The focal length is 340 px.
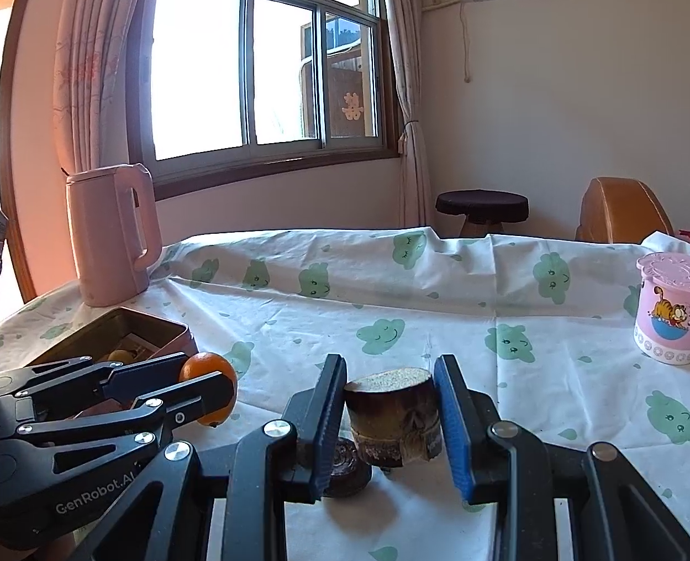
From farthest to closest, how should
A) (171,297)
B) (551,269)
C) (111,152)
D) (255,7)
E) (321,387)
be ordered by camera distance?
(255,7) → (111,152) → (171,297) → (551,269) → (321,387)

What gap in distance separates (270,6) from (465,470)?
2.027m

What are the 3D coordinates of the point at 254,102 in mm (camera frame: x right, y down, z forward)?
(-454, -838, 1422)

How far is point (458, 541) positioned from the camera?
4.97 inches

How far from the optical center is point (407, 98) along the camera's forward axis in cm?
205.0

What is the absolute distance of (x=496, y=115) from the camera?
202.2 centimetres

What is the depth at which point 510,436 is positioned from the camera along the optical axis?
69mm

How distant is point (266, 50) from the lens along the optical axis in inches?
56.42

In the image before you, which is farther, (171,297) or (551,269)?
(171,297)

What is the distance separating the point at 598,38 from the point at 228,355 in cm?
261.2

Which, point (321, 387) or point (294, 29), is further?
point (294, 29)

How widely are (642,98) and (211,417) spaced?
101.26 inches

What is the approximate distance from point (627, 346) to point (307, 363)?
1.013 feet

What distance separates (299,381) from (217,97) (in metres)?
1.502

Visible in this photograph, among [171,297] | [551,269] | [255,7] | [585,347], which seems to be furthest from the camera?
[255,7]

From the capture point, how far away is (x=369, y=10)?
74.95 inches

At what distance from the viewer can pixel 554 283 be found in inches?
12.58

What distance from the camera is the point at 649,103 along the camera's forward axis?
127.1cm

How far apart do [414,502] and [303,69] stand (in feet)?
6.650

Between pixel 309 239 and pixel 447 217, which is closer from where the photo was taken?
pixel 309 239

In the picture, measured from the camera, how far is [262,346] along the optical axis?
323mm

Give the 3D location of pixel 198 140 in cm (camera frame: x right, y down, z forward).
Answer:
(-66.5, -60.5, 131.0)

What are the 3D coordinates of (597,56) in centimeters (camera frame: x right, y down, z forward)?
(159.7, -149.8, 138.6)
